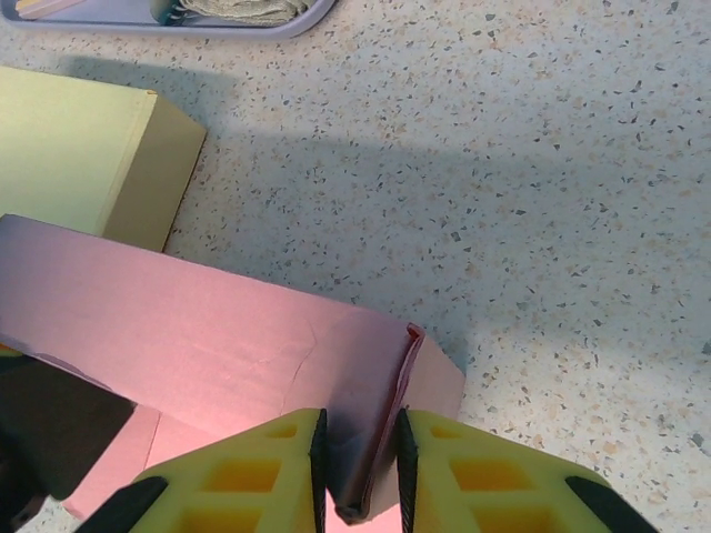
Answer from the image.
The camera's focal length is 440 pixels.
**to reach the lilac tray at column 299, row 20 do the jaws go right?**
Nope.

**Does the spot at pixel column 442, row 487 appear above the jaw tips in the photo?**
Nope.

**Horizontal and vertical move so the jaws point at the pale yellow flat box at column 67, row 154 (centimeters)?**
Roughly 15.8 cm left and 2.6 cm up.

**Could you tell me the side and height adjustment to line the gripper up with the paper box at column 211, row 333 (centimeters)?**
Slide 3.7 cm left and 1.2 cm up.

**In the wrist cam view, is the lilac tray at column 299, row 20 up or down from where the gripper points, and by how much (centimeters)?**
9.0 cm up.

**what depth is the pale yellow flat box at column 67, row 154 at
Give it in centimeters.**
It's roughly 23.2 cm from the lens.

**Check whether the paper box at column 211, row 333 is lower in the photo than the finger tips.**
Nope.

